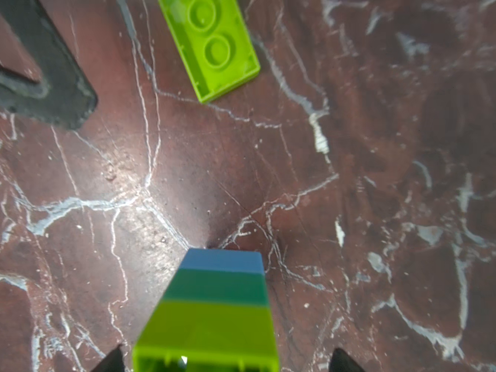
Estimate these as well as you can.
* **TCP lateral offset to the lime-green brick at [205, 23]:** 1.1 centimetres to the left
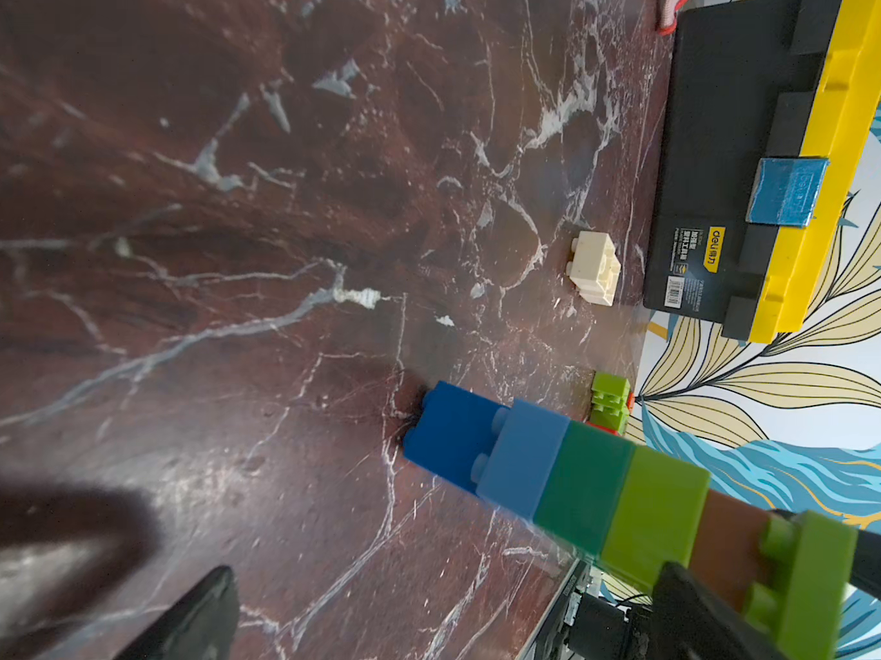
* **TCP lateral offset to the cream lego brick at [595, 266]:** 10.1 centimetres to the right
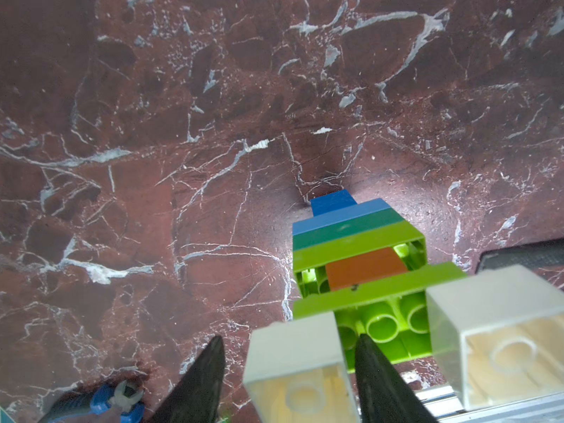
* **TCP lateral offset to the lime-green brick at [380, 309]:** 3.5 centimetres to the right
